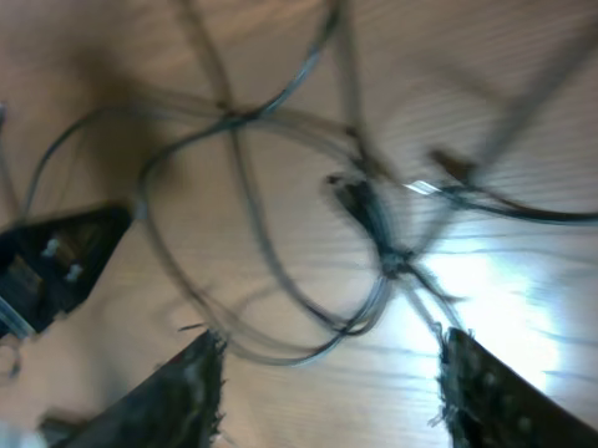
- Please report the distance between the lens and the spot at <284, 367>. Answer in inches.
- That's 13.7 in.
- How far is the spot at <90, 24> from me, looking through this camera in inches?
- Roughly 13.5 in from the viewpoint.
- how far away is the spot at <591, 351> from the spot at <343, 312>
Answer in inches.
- 6.1 in or so.
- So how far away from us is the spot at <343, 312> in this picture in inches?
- About 11.8 in.
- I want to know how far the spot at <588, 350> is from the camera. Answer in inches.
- Around 8.6 in.
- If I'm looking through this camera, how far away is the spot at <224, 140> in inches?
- 12.0 in from the camera.
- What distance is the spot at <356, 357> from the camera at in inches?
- Roughly 12.0 in from the viewpoint.
